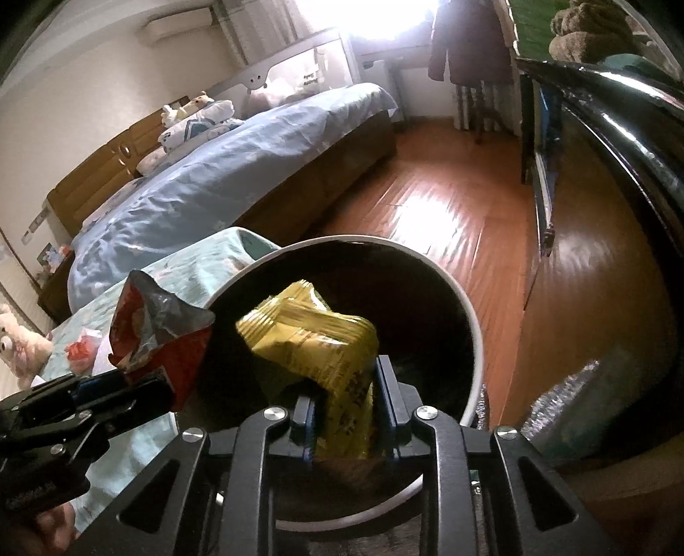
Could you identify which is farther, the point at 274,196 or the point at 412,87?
the point at 412,87

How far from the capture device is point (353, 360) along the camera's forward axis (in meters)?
0.092

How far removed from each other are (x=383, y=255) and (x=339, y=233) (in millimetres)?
983

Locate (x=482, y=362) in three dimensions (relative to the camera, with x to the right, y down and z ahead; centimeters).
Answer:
(6.8, 4.0, 11.4)

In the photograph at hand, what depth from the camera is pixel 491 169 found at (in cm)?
127.0

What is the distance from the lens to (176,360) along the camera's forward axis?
4.23 inches

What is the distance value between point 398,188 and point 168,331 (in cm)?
136.6

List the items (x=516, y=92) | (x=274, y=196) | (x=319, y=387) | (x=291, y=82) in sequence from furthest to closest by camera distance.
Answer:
(x=291, y=82) → (x=516, y=92) → (x=274, y=196) → (x=319, y=387)

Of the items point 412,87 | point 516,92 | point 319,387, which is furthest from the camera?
point 412,87

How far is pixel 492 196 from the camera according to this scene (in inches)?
42.87

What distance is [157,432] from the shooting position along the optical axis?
160 millimetres

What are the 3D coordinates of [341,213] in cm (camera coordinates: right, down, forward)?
(-0.1, -31.1, 128.5)

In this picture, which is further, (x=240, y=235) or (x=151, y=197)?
(x=151, y=197)

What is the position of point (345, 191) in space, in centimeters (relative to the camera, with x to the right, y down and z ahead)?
(1.8, -47.2, 142.7)

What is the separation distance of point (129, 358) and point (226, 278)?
198mm

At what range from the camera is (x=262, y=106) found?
1867 millimetres

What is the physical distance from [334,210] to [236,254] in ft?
3.366

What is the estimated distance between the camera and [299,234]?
1.102m

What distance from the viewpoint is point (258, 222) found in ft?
2.919

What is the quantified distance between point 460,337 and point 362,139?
1.381m

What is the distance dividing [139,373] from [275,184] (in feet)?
2.895

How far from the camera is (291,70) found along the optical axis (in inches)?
61.38

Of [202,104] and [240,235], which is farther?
[202,104]
